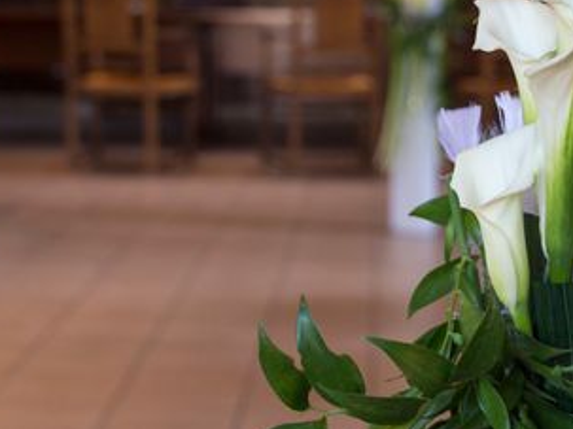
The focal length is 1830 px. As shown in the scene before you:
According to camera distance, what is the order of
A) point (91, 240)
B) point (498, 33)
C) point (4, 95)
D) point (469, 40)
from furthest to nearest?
point (4, 95)
point (469, 40)
point (91, 240)
point (498, 33)

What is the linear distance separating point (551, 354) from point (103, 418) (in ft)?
11.6

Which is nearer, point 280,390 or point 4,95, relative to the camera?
point 280,390

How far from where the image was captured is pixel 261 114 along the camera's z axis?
415 inches

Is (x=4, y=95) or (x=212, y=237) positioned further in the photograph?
(x=4, y=95)

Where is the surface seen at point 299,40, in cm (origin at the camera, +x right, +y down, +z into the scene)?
(7, -89, 938)

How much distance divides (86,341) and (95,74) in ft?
14.3

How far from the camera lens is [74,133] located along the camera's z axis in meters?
9.63

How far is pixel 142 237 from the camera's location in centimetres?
737

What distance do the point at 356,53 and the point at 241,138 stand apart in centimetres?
147

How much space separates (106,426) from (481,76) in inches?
220

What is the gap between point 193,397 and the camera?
4708mm

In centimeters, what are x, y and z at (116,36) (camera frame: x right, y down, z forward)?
(-88, -91, 937)

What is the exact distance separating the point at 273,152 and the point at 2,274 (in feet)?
12.7

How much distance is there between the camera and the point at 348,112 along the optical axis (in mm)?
10582

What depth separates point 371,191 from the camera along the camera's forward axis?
8837 mm

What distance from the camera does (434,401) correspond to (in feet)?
3.46

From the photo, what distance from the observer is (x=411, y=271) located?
6.66m

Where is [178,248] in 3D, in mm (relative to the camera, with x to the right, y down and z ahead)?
(-419, 132, 7092)

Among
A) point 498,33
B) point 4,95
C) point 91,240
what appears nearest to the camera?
point 498,33

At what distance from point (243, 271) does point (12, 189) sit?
2407 mm

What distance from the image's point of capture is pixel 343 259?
22.6 ft

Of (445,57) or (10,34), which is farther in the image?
(10,34)
